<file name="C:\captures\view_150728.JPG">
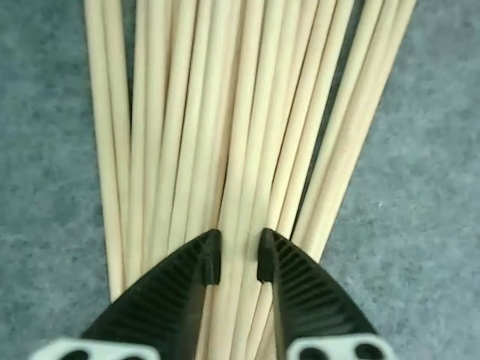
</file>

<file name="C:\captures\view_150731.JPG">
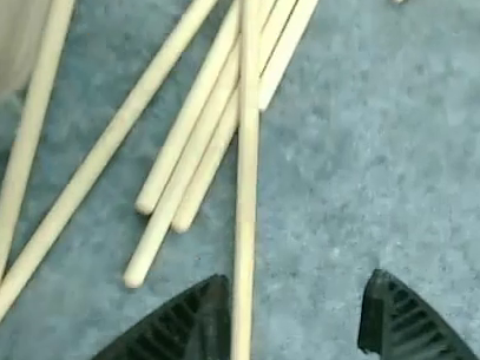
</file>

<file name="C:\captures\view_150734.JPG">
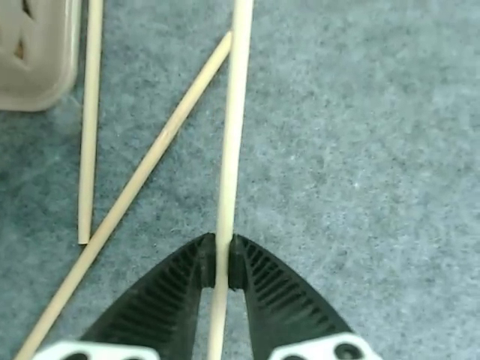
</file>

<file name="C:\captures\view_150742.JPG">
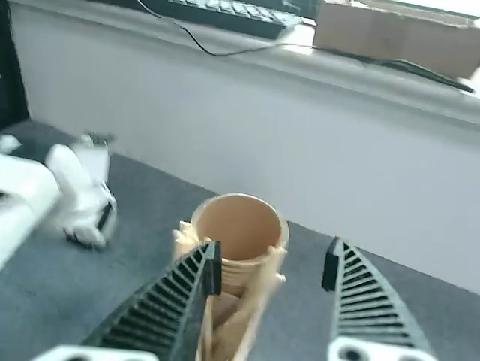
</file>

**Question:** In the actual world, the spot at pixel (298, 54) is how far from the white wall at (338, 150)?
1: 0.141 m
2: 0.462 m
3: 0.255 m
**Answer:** 1: 0.141 m

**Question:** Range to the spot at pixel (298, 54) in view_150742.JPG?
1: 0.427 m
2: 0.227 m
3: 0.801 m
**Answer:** 1: 0.427 m

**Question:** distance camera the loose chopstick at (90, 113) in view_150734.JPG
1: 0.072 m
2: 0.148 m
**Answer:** 2: 0.148 m

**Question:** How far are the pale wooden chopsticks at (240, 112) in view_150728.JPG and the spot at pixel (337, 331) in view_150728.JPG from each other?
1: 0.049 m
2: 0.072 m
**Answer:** 2: 0.072 m

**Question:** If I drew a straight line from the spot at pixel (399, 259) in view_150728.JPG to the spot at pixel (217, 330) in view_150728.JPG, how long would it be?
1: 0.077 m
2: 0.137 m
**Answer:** 1: 0.077 m

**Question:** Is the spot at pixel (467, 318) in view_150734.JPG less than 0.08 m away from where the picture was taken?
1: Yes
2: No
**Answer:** 2: No

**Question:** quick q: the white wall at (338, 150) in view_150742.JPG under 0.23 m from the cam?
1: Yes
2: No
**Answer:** 2: No

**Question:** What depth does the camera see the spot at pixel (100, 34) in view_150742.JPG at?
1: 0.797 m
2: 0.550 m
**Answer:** 2: 0.550 m

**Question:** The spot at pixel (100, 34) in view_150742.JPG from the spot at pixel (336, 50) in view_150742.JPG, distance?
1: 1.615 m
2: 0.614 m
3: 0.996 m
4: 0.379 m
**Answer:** 4: 0.379 m

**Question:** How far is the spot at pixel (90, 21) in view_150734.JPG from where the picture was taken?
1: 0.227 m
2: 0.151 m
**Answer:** 2: 0.151 m

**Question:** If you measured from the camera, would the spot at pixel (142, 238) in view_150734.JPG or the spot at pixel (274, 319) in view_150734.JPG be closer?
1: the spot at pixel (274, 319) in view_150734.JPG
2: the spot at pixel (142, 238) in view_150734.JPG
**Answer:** 1: the spot at pixel (274, 319) in view_150734.JPG

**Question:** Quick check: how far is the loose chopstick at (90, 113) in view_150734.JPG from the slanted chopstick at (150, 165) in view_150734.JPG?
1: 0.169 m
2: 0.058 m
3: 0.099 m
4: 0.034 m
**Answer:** 4: 0.034 m

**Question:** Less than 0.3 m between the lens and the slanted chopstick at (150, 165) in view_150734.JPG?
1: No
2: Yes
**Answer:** 2: Yes

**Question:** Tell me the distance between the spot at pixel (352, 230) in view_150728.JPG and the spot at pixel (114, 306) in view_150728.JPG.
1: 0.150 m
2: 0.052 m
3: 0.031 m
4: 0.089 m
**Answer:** 4: 0.089 m

